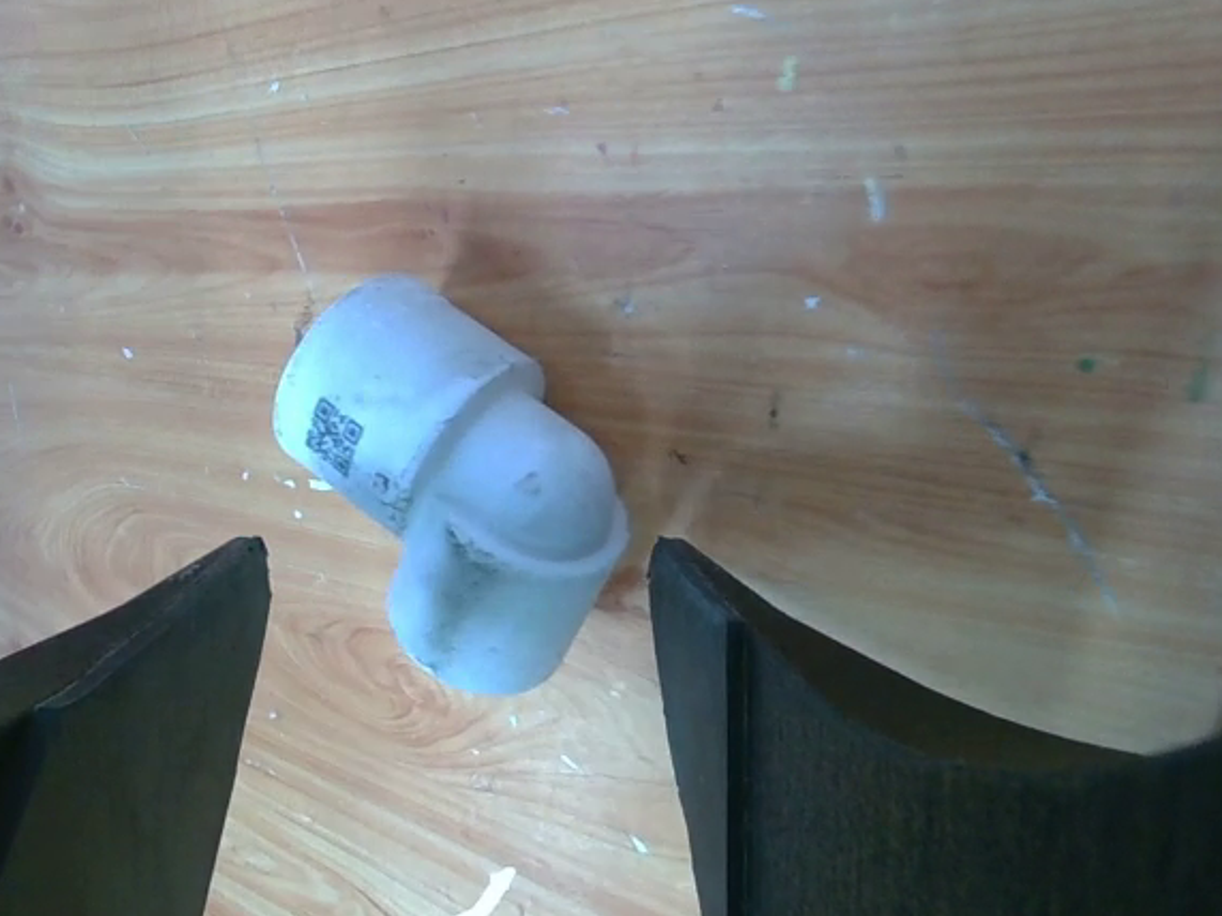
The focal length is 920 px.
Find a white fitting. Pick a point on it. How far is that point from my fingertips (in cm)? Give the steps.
Where the fingertips would meet: pixel (455, 565), depth ≈ 14.9 cm
White fitting: pixel (416, 422), depth ≈ 13.7 cm
Forward = object depth − fingertip depth = 13.7 − 14.9 = -1.2 cm
Right of the fingertips ≈ -0.5 cm
Down from the fingertips ≈ -2.3 cm
Distance = √(forward² + right² + down²) = √((-1.2)² + (-0.5)² + (-2.3)²) = 2.6 cm
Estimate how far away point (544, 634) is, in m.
0.146
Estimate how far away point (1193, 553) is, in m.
0.113
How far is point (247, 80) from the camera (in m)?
0.181
